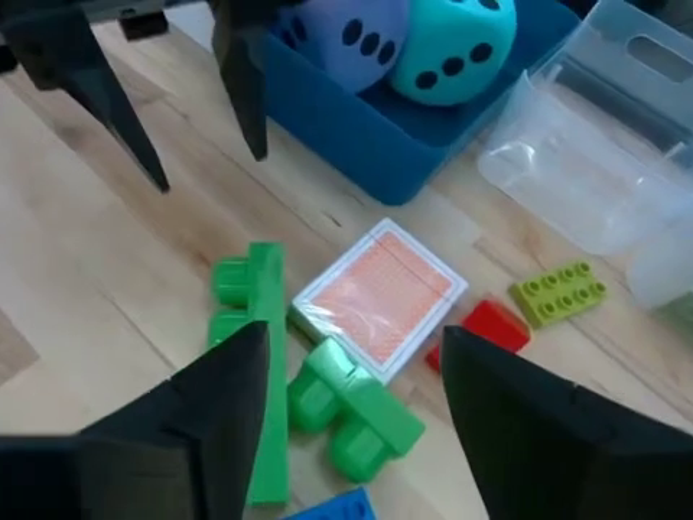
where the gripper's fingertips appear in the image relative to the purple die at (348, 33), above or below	Below.
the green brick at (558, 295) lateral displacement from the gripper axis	15.1 cm to the right.
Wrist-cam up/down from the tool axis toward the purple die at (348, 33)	Up.
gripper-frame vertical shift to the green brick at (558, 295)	7.3 cm down.
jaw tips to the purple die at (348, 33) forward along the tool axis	24.0 cm.
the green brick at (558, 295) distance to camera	30.9 cm.
